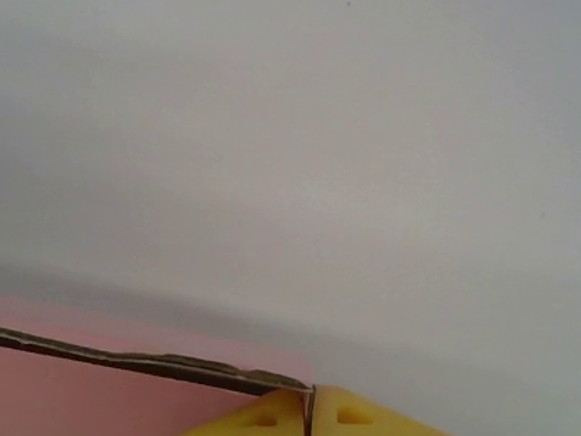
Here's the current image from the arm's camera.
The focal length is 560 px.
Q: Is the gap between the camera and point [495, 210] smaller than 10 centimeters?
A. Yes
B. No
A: B
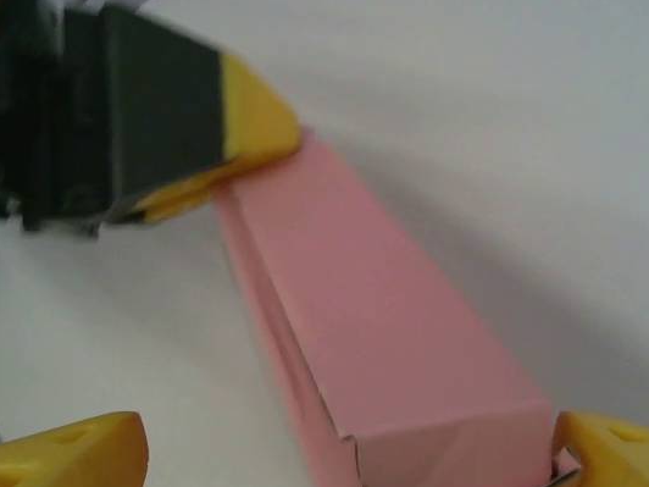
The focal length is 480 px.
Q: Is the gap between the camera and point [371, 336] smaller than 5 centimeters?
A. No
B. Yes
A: A
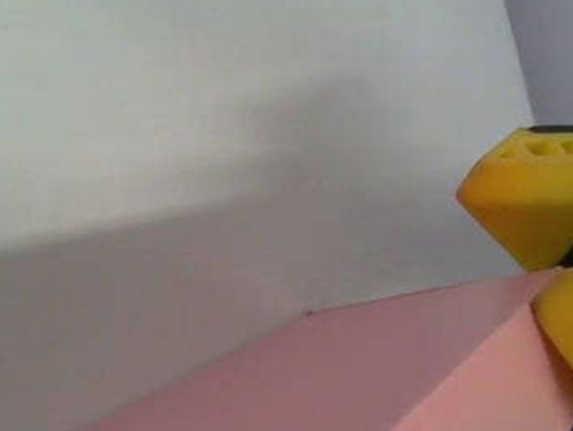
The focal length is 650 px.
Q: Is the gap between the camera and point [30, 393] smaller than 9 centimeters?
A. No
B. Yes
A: A
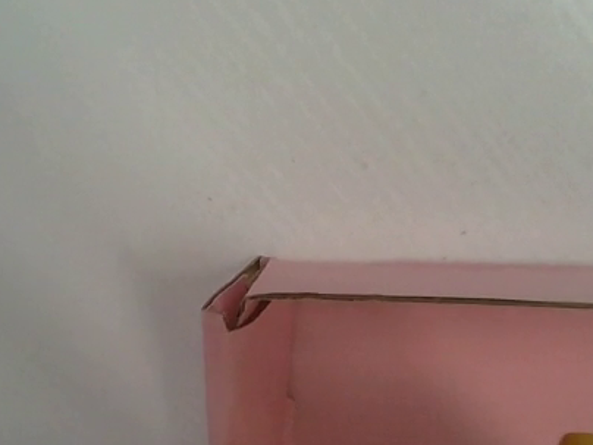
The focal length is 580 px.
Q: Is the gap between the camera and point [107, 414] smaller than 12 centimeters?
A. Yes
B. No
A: B
